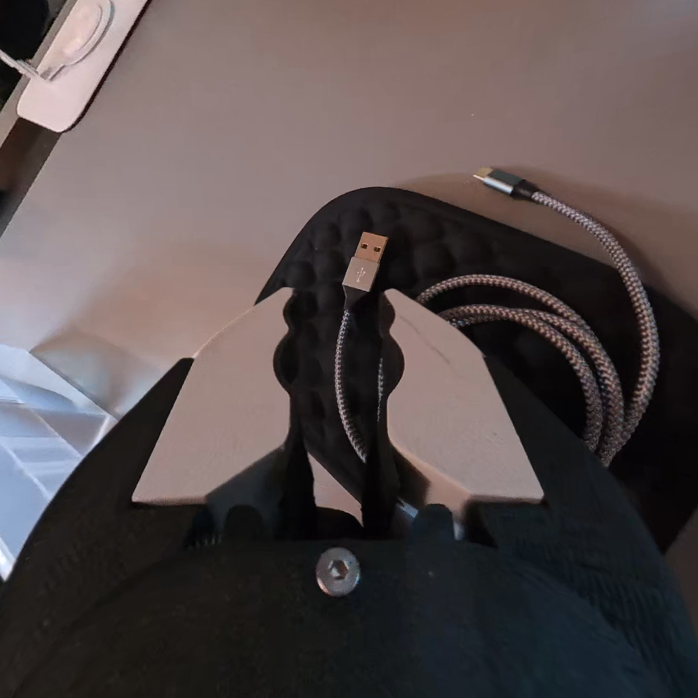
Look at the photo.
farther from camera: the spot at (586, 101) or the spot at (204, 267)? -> The spot at (204, 267) lies farther out.
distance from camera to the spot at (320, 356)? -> Roughly 16.4 cm from the viewpoint.
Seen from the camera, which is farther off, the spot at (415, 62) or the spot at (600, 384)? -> The spot at (415, 62) is farther.
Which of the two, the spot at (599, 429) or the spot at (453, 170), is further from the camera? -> My answer is the spot at (453, 170).
